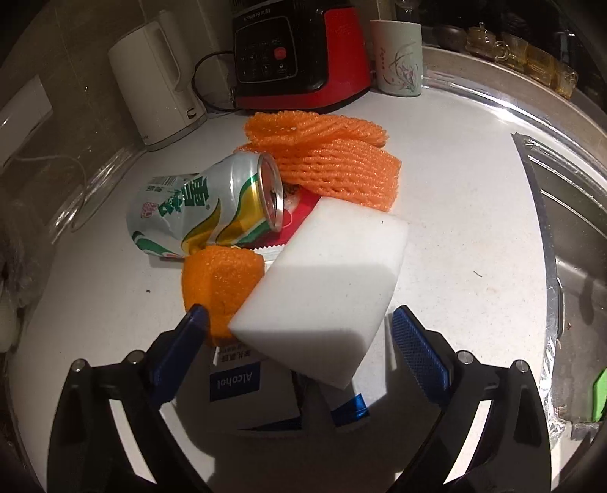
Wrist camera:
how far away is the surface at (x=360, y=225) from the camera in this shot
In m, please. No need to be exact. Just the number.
0.12
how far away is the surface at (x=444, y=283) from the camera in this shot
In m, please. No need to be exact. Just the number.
0.12
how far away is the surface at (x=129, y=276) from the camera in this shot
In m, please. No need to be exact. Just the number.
0.18
